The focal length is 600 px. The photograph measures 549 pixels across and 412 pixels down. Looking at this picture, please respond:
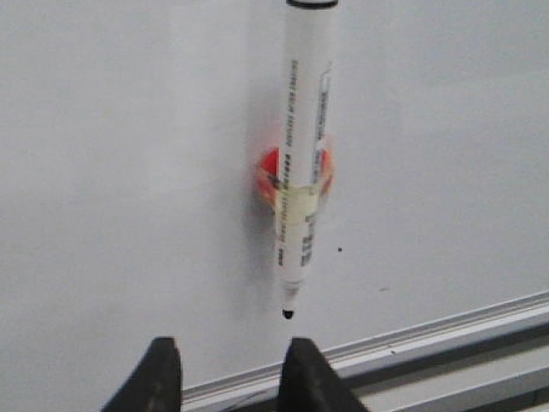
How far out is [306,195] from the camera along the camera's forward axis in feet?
0.683

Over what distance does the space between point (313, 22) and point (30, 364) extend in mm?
180

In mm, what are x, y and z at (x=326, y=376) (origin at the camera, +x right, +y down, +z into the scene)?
(9, 28, 100)

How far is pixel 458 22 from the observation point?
0.219m

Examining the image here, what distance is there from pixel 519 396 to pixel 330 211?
207mm

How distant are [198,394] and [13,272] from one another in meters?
0.111

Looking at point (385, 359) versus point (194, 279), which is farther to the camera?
point (385, 359)

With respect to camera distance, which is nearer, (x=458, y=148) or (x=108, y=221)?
(x=108, y=221)

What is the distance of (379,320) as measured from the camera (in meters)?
0.294

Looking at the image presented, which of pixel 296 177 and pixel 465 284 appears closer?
pixel 296 177

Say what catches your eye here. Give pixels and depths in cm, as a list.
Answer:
- marker (304,139): 19.5 cm
- red magnet (264,173): 21.6 cm

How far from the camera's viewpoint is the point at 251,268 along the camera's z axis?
0.831 ft

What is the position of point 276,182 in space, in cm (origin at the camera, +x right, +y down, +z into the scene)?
(0.1, -0.8, 21.0)

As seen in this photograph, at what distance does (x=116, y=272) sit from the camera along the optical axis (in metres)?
0.234

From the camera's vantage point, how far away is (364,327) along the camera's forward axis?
293mm

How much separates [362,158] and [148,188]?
0.279 ft

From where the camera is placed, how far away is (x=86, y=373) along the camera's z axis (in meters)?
0.259

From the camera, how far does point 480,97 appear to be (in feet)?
0.784
